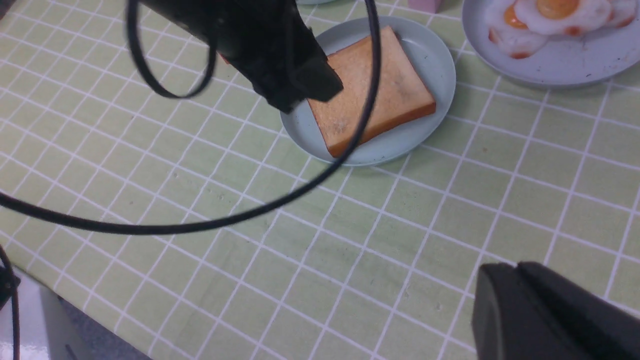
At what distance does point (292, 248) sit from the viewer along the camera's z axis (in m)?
0.437

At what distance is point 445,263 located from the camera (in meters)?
0.395

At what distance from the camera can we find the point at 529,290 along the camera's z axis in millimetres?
96

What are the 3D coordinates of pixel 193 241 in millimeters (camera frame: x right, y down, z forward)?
(-140, 55, 468)

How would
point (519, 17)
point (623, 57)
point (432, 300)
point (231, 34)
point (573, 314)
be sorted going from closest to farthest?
point (573, 314) < point (231, 34) < point (432, 300) < point (623, 57) < point (519, 17)

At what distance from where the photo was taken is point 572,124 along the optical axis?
41.8cm

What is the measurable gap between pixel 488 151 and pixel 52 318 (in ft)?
1.533

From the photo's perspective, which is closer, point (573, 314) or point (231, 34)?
point (573, 314)

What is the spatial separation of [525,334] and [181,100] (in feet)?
1.756

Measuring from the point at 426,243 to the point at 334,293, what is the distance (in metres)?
0.094

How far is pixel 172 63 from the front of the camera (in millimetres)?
586

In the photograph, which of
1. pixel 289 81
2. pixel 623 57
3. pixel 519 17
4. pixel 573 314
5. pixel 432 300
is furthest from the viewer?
pixel 519 17

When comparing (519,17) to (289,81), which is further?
(519,17)

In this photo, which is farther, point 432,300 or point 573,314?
point 432,300

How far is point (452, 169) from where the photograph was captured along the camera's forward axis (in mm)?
429

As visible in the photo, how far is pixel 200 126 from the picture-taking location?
0.530 metres

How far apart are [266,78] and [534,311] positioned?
0.255 m

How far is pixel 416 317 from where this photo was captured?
0.383 metres

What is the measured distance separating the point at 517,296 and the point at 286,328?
338 millimetres

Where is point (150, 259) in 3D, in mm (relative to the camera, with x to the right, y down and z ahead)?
(-185, 74, 472)

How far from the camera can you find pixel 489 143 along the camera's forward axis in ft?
1.415

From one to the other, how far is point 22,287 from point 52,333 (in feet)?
0.210

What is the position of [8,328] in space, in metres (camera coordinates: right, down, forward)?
(-0.329, 0.143, 0.464)
